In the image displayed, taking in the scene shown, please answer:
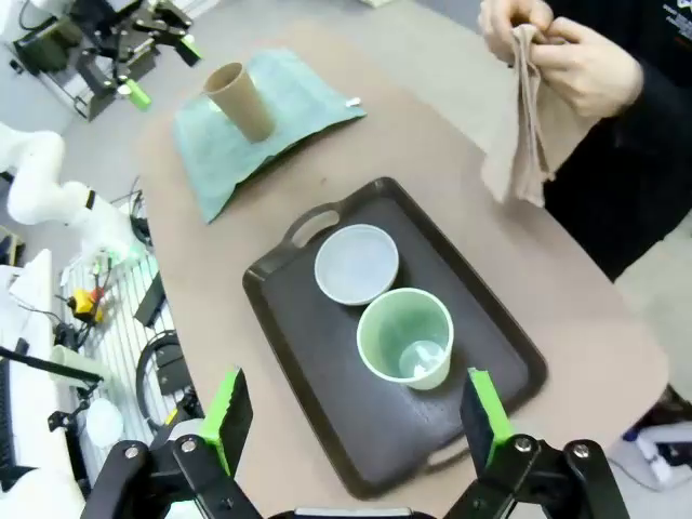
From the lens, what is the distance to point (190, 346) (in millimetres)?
612

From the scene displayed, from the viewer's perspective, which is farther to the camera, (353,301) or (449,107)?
(449,107)

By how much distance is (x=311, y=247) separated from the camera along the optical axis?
611 millimetres

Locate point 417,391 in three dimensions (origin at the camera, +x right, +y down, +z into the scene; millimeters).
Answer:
(84, 155, 477)

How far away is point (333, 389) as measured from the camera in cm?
50.9

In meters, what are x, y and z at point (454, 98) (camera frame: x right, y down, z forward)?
(0.523, -0.865, 1.815)

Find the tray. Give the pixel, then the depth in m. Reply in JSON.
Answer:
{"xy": [313, 358], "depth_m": 0.536}

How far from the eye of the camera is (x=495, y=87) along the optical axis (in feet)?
5.833

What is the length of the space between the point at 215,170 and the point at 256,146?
0.096m

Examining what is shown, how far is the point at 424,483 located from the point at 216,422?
0.404 m

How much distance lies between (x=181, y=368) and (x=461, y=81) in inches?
73.72

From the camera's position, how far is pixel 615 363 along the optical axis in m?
0.410

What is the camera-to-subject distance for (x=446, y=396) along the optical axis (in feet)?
1.520

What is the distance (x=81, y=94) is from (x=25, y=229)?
1581 mm

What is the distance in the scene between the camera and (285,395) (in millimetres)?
530

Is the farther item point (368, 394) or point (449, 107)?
point (449, 107)

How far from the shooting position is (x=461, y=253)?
1.657ft

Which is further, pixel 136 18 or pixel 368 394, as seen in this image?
pixel 368 394
